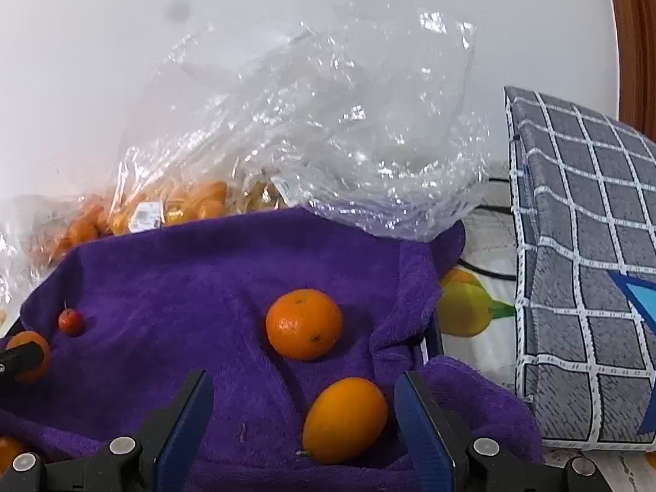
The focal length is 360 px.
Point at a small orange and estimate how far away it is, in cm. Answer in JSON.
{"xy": [304, 320], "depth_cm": 18.3}
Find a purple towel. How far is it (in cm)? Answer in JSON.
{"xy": [170, 302], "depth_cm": 26.6}
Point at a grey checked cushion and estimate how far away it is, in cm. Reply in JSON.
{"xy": [599, 198], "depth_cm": 19.2}
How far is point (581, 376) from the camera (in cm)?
12.5
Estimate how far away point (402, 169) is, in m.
0.254
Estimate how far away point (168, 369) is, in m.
0.210
